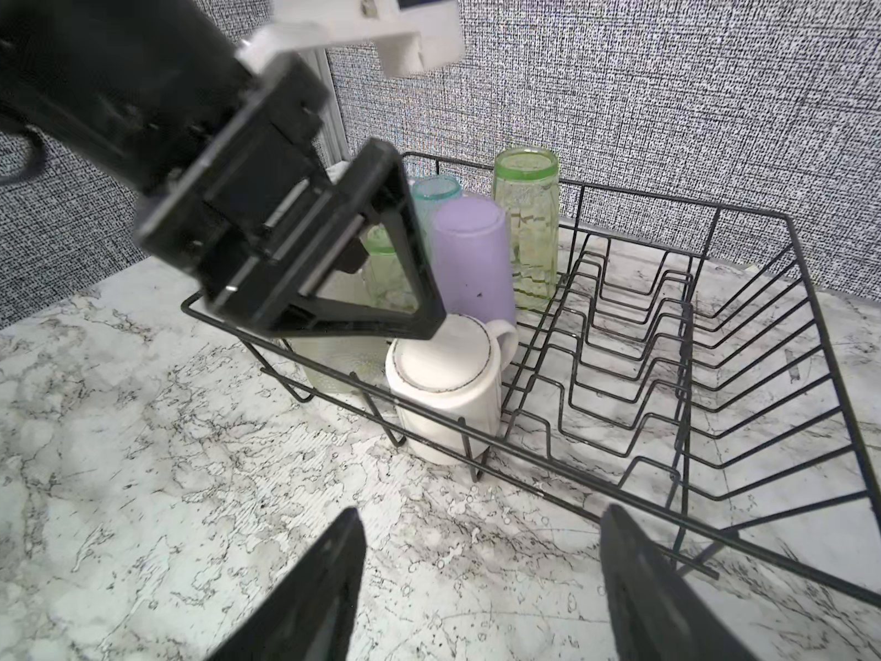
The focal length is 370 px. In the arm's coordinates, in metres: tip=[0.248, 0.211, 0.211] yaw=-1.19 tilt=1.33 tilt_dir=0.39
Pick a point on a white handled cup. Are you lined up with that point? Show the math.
White handled cup: at (446, 394)
Where the gripper would land if it went straight down: below the picture
Gap right in the picture: about -0.021 m
Gap up in the picture: about 0.113 m
Picture right, in the arm's axes = (cos(yaw), sin(yaw)) = (cos(-1.19), sin(-1.19)) = (0.372, -0.928)
Picture up, in the arm's axes = (-sin(yaw), cos(yaw)) = (0.928, 0.372)
Move = gap right * picture right + gap up * picture up = -0.021 * (0.372, -0.928) + 0.113 * (0.928, 0.372) = (0.097, 0.062) m
Target = tip + move = (0.248, 0.211) + (0.097, 0.062) = (0.345, 0.273) m
Length of the move = sqrt(0.097^2 + 0.062^2) = 0.115 m
Lined up (within 0.02 m)? 0.115 >= 0.02, so no
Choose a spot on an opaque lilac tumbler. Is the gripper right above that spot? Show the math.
Opaque lilac tumbler: at (473, 263)
Where the gripper would land if it went straight down: below the picture
Gap right in the picture: about -0.001 m
Gap up in the picture: about 0.190 m
Picture right, in the arm's axes = (cos(yaw), sin(yaw)) = (cos(-1.19), sin(-1.19)) = (0.372, -0.928)
Picture up, in the arm's axes = (-sin(yaw), cos(yaw)) = (0.928, 0.372)
Move = gap right * picture right + gap up * picture up = -0.001 * (0.372, -0.928) + 0.190 * (0.928, 0.372) = (0.176, 0.072) m
Target = tip + move = (0.248, 0.211) + (0.176, 0.072) = (0.424, 0.283) m
Length of the move = sqrt(0.176^2 + 0.072^2) = 0.190 m
Lined up (within 0.02 m)? 0.190 >= 0.02, so no
